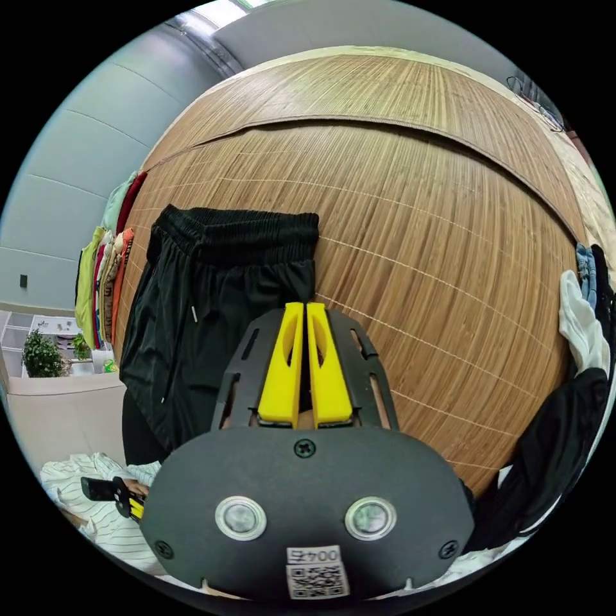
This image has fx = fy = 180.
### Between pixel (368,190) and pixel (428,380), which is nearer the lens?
pixel (428,380)

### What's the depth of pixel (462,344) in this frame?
~5.7 in

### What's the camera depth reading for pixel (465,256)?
~5.7 in

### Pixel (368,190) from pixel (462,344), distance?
~8.1 in

